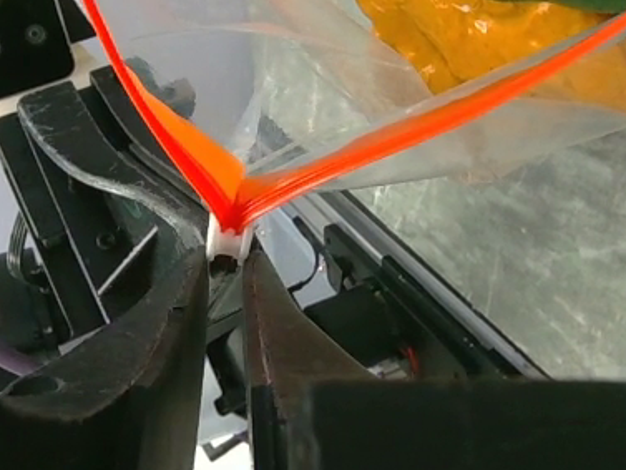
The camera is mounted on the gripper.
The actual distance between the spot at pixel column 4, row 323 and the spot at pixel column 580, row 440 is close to 272 millimetres.
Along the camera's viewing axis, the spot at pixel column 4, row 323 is 265 millimetres out.
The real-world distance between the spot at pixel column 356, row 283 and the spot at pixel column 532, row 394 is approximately 521 millimetres.
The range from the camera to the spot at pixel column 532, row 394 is 35 millimetres.
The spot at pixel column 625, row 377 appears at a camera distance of 332 millimetres.
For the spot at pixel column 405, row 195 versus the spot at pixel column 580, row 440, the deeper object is the spot at pixel column 405, row 195.
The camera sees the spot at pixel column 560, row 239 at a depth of 338 millimetres.
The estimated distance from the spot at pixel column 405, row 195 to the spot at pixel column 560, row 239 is 142 millimetres.
